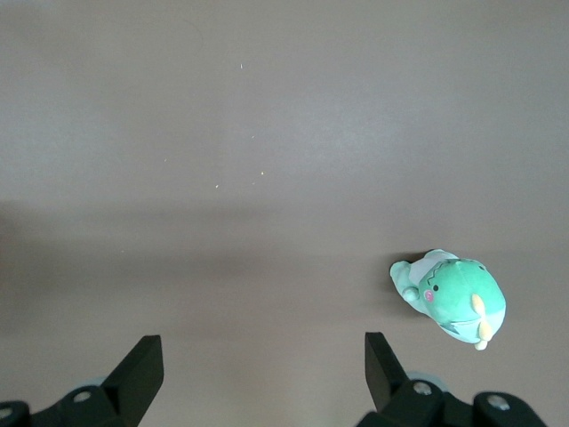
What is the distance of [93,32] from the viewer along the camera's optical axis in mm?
554

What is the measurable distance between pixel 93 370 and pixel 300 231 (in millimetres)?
468

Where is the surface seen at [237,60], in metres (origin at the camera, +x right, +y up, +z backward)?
(-0.080, 0.253, -0.562)

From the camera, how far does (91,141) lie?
1.903 feet

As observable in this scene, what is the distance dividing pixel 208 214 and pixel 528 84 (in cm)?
58.2

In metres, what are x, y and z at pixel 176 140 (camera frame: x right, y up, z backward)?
(-0.186, 0.125, -0.581)

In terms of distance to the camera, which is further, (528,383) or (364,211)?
(528,383)

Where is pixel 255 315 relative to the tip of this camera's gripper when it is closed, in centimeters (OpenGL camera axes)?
(-4.6, -12.3, -46.3)

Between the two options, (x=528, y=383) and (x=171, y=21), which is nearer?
(x=171, y=21)

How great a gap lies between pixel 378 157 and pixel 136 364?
1.741 feet

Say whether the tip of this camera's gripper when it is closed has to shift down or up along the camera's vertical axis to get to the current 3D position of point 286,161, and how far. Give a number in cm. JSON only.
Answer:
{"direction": "up", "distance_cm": 15.1}

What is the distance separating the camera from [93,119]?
57.5 centimetres

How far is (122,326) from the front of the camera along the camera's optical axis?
0.628 meters

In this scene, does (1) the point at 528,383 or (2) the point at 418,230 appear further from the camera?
(1) the point at 528,383

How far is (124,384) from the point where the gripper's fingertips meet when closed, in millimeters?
65

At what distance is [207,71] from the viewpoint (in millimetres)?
564

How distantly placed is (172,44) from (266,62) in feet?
0.513

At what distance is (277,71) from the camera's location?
1.852 ft

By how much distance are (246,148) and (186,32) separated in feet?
0.685

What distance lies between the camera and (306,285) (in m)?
0.619

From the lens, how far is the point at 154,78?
1.856 feet

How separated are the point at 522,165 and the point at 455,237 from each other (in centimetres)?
16.6

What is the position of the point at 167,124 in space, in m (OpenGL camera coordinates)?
(-0.200, 0.153, -0.577)

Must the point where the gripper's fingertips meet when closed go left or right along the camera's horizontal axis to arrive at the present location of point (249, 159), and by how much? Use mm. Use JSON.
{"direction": "left", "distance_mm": 53}

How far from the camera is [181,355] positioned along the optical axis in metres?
0.637
